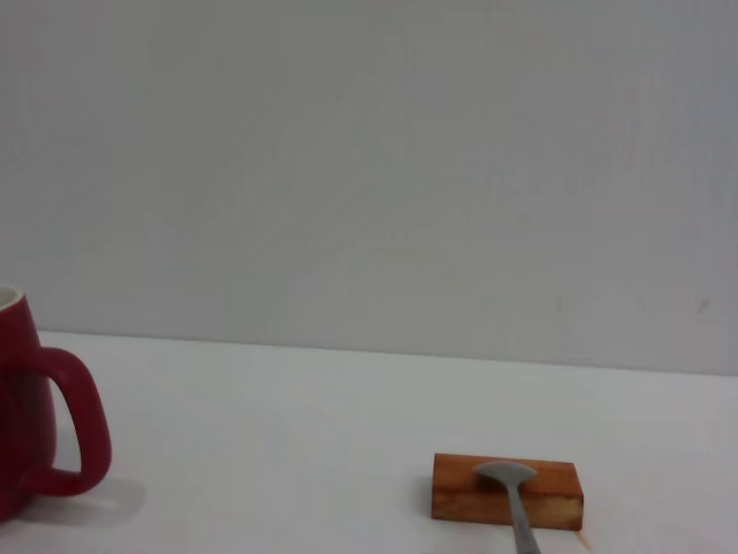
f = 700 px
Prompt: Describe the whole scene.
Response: A plain, pale wall stands behind a white surface with only a few items on it. A mug is partly cut off at the left edge, and towards the lower right a spoon rests with its head on a small wooden block. The rest of the surface is mostly empty.

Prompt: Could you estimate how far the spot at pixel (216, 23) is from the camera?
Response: About 0.443 m

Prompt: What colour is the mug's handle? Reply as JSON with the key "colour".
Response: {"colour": "red"}

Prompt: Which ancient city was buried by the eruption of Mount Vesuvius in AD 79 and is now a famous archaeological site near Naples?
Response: Pompeii

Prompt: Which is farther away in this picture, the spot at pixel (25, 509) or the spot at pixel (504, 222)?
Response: The spot at pixel (504, 222)

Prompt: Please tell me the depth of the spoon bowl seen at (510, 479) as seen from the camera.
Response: About 0.291 m

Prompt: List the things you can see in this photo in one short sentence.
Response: A mug, a wooden block and a metal spoon are on a white surface in front of a plain pale wall.

